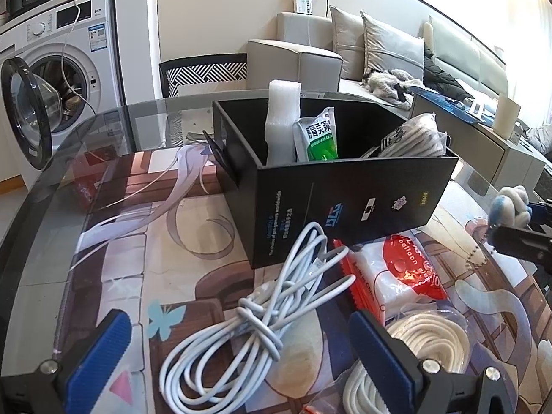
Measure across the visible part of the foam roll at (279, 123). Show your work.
Real size ~ 2.1 cm
Edges: (265, 122), (293, 125)
Apparent size = sqrt((293 - 265)**2 + (125 - 122)**2) = 28 px
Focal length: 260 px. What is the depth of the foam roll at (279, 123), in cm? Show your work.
Distance from the camera = focal length * real size / apparent size = 260 * 2.1 / 28 = 19.5 cm
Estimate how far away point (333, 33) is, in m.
1.08
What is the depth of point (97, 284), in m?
0.15
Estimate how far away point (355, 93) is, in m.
0.93
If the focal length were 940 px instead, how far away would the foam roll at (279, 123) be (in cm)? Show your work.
Distance from the camera = focal length * real size / apparent size = 940 * 2.1 / 28 = 70.5 cm
